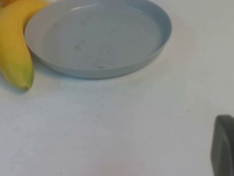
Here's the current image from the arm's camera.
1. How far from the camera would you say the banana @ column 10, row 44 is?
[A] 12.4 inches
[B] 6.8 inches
A
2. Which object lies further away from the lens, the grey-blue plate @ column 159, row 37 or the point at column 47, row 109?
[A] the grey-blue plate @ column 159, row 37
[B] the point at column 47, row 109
A
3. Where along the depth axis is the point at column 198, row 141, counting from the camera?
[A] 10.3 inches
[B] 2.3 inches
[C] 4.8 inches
A
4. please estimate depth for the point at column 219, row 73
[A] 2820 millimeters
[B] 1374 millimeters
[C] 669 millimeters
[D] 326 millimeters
D
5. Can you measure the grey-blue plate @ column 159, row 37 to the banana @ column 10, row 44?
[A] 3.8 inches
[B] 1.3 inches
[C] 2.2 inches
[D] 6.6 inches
D
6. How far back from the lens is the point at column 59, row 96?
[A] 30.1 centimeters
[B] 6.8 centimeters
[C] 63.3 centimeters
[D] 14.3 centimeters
A
